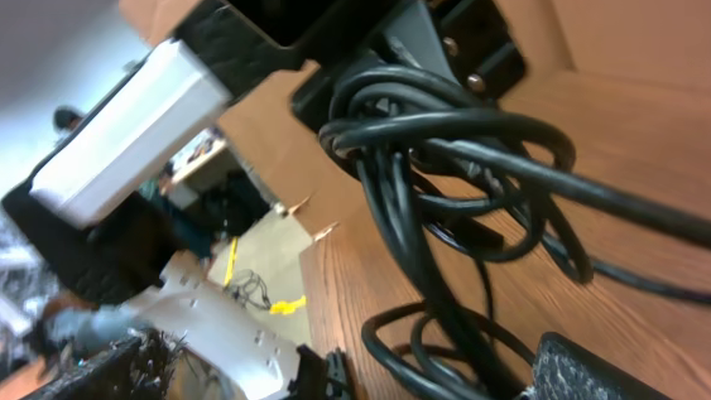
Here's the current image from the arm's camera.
distance the surface at (24, 42) to the surface at (0, 77) - 349mm
farther from camera (the surface at (107, 198) vs the surface at (24, 42)) - The surface at (24, 42)
est. distance the surface at (5, 88) to the surface at (512, 183) - 4296mm
